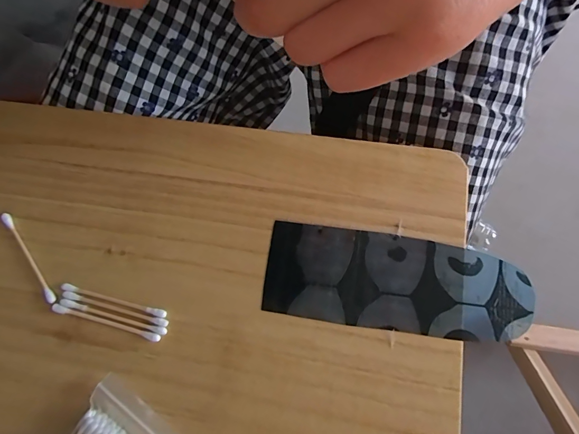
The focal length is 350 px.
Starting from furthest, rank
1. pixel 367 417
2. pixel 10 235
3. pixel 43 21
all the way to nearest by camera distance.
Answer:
pixel 43 21 → pixel 10 235 → pixel 367 417

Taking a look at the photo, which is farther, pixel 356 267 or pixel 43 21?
pixel 43 21

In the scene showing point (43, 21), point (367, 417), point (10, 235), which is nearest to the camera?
point (367, 417)

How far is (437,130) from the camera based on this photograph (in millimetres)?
267

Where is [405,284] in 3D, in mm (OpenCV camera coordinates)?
(76, 44, 228)

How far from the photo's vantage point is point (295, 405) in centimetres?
21.3

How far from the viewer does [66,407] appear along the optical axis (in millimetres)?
214

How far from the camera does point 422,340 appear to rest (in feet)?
0.725

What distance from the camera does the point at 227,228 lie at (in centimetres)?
23.5

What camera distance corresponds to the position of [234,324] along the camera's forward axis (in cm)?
22.4

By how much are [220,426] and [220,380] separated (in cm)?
2.6

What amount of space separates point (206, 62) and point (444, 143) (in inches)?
8.14

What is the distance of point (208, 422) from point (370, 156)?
0.658 feet

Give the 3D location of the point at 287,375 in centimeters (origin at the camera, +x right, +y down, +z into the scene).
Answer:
(-0.1, 9.8, 21.6)

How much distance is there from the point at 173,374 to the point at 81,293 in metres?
0.080

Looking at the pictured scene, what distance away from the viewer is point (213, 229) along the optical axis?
0.235m

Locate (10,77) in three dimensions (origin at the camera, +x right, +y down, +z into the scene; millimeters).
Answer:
(-478, -239, 597)

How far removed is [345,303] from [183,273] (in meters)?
0.108

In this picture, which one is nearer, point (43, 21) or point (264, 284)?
point (264, 284)

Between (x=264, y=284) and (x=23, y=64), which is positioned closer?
(x=264, y=284)

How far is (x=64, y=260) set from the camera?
0.234m

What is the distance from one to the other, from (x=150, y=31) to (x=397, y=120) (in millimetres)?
202

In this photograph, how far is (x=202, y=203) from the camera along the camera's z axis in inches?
9.45
